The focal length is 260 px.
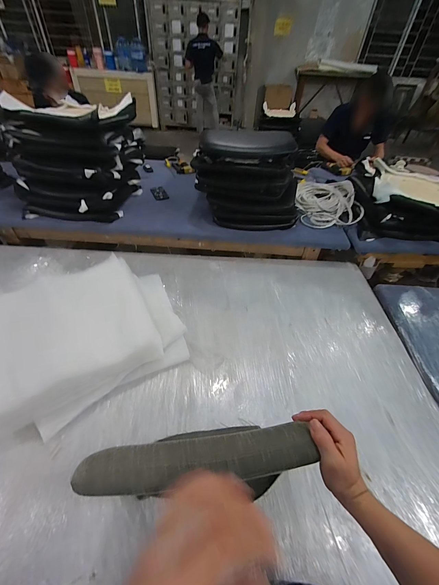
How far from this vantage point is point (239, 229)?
1.367m

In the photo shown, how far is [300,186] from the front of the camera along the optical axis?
5.664ft

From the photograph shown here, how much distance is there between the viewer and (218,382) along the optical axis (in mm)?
885

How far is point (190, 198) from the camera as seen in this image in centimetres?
155.2

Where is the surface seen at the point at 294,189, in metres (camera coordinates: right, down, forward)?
(0.389, -0.536, 1.335)

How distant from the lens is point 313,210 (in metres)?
1.458

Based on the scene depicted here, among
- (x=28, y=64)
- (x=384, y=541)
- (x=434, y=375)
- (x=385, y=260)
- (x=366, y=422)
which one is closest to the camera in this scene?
(x=384, y=541)

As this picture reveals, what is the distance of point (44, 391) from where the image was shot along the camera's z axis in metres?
0.727

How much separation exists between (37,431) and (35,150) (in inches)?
46.14

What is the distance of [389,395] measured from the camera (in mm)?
855

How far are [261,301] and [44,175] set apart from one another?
119.2cm

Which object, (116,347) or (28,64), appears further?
(28,64)

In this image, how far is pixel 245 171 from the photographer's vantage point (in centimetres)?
112.2

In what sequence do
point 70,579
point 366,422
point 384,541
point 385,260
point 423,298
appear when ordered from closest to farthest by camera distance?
point 384,541 → point 70,579 → point 366,422 → point 423,298 → point 385,260

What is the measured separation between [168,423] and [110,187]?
1.104m

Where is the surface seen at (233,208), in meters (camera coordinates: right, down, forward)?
(0.072, -0.424, 1.294)

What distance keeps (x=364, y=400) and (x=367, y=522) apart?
1.794ft

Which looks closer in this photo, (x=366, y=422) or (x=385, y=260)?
(x=366, y=422)

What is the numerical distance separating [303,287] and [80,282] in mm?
986

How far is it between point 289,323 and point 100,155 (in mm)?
1135

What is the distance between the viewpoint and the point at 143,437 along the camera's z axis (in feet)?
2.462

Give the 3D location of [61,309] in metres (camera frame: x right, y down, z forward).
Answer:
(-0.553, 0.061, 0.894)

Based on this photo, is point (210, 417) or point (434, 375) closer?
point (210, 417)
